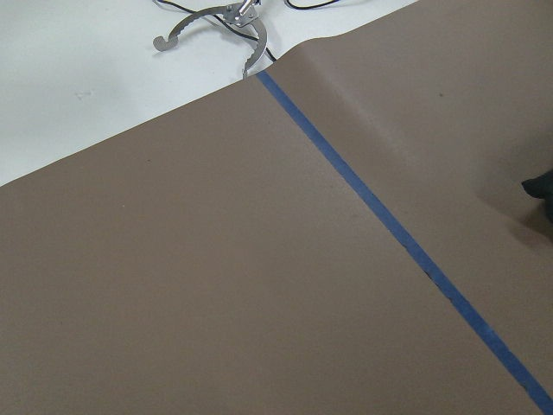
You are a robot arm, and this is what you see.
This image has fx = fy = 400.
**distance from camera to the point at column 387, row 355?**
It's roughly 25.3 cm from the lens.

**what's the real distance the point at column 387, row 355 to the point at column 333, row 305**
4.5 cm or so.

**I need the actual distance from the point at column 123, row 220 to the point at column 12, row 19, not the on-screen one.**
The distance is about 51.6 cm.

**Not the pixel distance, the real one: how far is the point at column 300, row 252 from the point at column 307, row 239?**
Approximately 1.2 cm.

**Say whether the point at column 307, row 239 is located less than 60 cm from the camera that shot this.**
yep

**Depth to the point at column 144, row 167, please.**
That's 33.5 cm.

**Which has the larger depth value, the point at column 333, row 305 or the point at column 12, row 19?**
It's the point at column 12, row 19.

